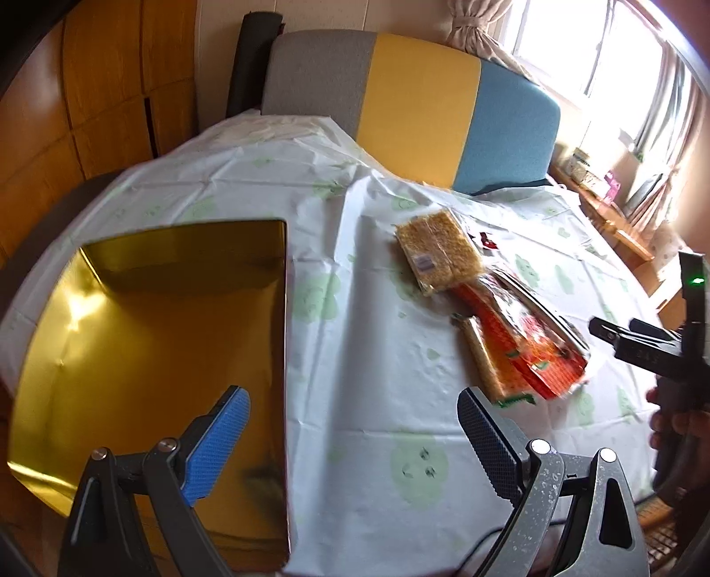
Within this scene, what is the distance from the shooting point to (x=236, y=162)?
1.406 feet

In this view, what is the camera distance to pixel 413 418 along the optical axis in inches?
7.78

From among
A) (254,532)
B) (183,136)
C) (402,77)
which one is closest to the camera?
(254,532)

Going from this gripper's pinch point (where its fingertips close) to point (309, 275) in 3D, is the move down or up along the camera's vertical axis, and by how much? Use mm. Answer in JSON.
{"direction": "up", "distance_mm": 69}

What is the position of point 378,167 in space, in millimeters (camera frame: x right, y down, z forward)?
(83, -453, 783)

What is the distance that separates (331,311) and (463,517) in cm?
21.5

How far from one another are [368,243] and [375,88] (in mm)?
770

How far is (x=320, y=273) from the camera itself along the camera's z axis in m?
0.28

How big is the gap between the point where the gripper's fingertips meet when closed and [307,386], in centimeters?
8.7

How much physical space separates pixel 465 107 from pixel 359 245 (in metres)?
0.82

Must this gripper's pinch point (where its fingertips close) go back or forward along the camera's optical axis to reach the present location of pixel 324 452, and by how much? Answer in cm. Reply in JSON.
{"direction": "forward", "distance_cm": 4.8}

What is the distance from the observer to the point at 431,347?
0.24m

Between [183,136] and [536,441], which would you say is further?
[183,136]

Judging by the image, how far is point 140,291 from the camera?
0.24 metres

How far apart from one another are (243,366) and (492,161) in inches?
40.60

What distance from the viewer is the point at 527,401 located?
211mm

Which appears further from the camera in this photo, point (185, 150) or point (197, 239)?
point (185, 150)

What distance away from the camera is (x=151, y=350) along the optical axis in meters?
0.20

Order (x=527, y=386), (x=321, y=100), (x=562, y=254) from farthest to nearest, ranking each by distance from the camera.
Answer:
(x=321, y=100), (x=562, y=254), (x=527, y=386)

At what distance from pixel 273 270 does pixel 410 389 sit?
0.583ft

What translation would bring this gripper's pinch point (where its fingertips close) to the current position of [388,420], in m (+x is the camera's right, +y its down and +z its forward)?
(0.028, 0.049, 0.064)

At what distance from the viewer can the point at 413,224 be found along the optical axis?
1.014 ft

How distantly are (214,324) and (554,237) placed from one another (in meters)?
0.62

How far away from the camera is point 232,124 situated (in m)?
0.63

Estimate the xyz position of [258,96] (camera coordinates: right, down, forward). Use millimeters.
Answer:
(-372, -840, 782)

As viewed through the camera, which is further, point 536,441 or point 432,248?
point 432,248

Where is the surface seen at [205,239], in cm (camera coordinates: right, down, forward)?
(-15.3, -7.3, 24.8)
